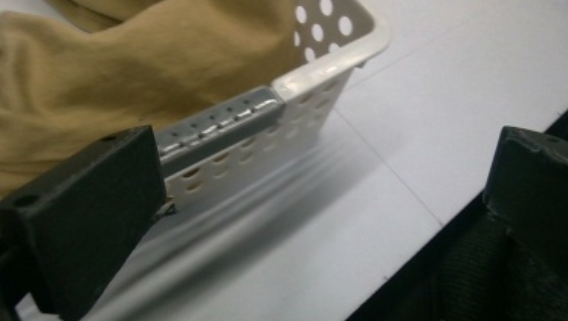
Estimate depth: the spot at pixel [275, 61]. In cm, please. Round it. 16
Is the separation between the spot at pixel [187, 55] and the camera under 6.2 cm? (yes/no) no
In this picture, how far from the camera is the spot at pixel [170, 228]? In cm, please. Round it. 17
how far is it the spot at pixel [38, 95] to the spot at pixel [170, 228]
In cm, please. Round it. 8
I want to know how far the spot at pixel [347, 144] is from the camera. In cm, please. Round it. 21
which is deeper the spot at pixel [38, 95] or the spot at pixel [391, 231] spot at pixel [391, 231]
